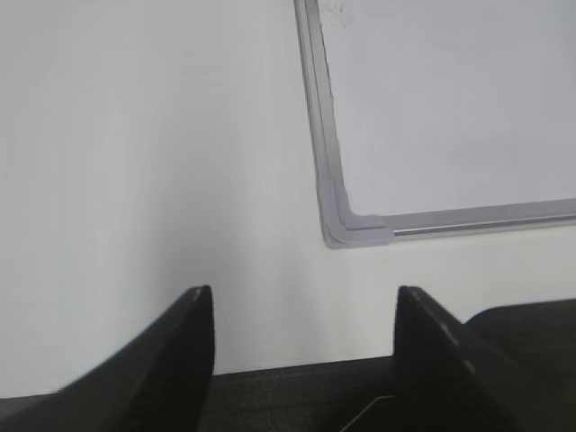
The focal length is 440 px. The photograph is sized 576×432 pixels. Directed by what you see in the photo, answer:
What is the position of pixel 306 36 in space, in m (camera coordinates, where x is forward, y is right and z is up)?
(0.379, 0.016, 0.141)

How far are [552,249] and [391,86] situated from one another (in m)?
0.173

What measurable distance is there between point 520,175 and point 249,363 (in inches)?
9.63

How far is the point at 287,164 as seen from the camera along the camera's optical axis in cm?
34.7

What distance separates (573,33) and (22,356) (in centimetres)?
49.7

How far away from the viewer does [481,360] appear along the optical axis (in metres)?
0.081

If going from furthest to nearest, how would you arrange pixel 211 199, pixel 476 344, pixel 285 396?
1. pixel 211 199
2. pixel 285 396
3. pixel 476 344

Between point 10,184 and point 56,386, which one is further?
point 10,184

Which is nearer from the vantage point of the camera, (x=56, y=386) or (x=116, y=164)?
(x=56, y=386)

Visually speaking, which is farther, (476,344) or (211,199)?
(211,199)

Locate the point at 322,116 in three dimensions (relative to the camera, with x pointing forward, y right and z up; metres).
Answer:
(0.356, 0.028, 0.068)

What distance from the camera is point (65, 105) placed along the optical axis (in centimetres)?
36.2

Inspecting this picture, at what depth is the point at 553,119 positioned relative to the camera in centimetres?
35.5

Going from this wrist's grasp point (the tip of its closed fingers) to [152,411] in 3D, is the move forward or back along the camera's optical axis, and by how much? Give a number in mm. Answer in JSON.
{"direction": "back", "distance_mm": 46}

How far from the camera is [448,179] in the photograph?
0.340m

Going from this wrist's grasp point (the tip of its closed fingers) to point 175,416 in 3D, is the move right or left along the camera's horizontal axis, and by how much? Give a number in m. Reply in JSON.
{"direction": "left", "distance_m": 0.025}

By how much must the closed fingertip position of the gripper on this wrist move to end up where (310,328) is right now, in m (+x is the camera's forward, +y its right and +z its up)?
(0.188, 0.013, -0.057)

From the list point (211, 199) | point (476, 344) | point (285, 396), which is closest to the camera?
point (476, 344)

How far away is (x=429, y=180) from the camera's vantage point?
0.340 meters

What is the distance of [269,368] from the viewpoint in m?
0.301

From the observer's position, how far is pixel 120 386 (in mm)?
73

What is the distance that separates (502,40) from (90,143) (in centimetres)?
35.0

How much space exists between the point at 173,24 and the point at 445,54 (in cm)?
23.4

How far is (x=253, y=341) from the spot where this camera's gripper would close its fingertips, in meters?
0.198

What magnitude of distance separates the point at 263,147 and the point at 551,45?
25.8 centimetres

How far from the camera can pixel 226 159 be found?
34.8cm

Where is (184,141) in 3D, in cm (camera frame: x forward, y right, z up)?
(35.2, -8.2, 4.7)
